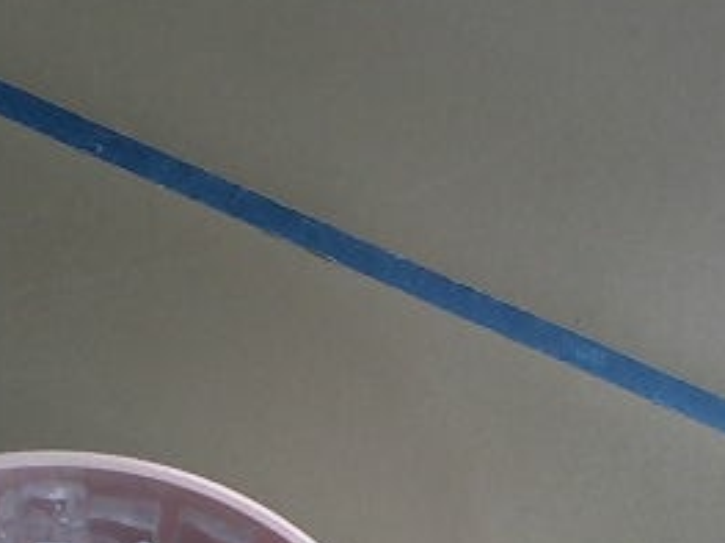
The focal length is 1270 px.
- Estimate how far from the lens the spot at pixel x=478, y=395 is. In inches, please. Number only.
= 15.9
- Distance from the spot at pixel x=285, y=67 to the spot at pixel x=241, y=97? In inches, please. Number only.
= 0.7
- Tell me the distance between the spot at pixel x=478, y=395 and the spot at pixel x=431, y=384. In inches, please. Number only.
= 0.6
